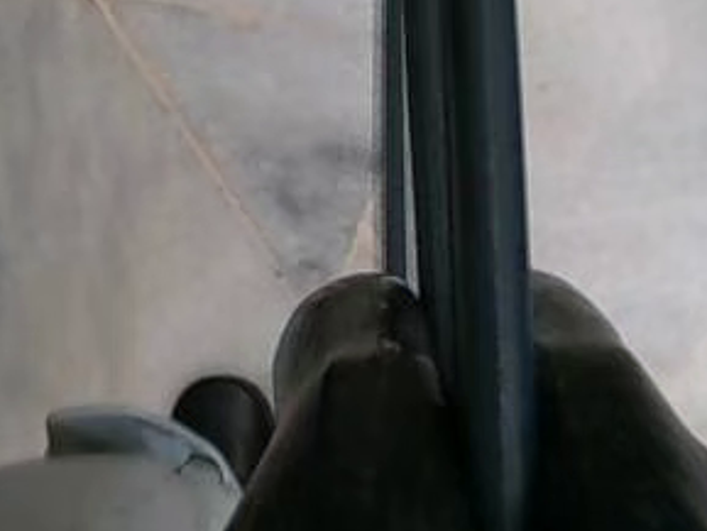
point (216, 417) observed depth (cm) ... 61.3
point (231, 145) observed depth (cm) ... 62.3
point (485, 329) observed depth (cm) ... 6.9
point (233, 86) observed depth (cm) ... 62.2
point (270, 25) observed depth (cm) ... 62.0
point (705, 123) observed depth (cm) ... 64.5
